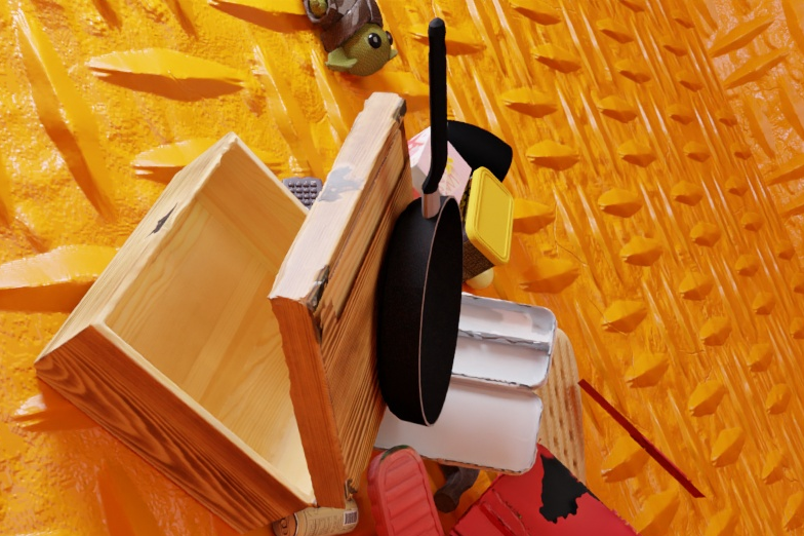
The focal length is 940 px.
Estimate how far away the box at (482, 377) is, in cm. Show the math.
Opposite edges: (478, 296), (449, 465)
Actual size ≈ 17.7 cm
Size in the image = √((478 - 449)² + (465 - 296)²) = 171 px
Distance from the camera = focal length · actual size / size in the image = 940 · 17.7 / 171 = 97.3 cm
